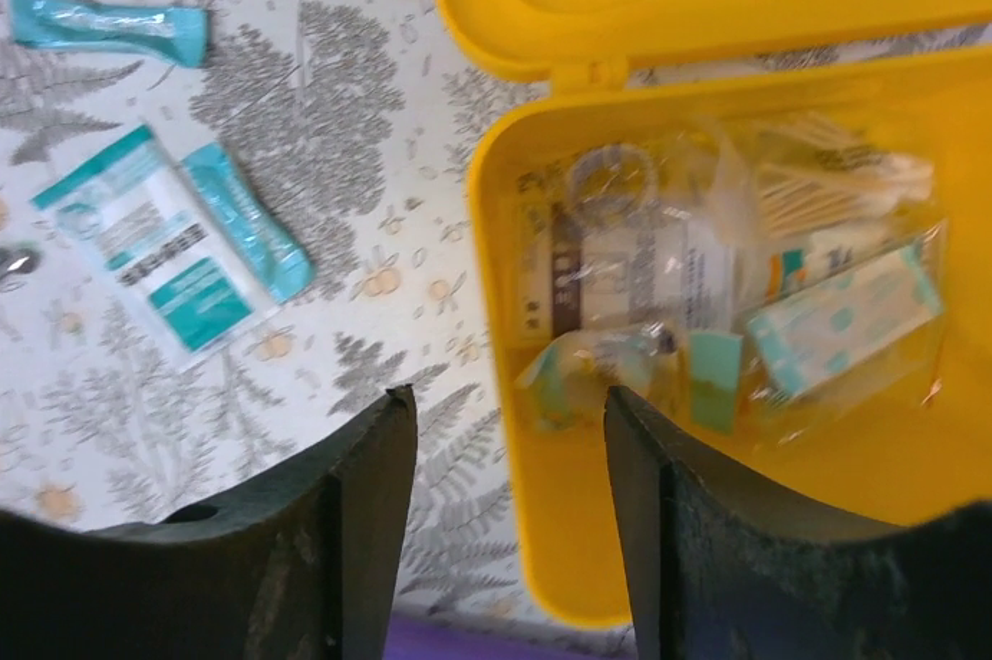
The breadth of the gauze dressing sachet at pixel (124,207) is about 5 cm.
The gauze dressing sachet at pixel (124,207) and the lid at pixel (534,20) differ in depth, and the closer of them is the lid.
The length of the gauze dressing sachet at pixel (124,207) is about 10 cm.
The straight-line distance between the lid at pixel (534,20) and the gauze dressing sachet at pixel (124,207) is 20 cm.
